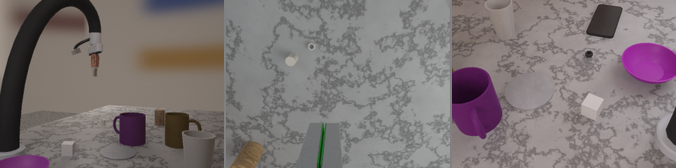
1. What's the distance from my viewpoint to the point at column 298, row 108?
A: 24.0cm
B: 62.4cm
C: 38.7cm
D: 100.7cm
C: 38.7cm
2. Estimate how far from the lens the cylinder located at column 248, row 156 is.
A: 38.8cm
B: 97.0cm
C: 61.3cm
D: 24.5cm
A: 38.8cm
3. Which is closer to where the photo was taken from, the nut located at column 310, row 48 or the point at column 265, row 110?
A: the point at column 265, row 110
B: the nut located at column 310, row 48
B: the nut located at column 310, row 48
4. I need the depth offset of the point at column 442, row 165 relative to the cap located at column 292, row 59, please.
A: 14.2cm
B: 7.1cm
A: 14.2cm
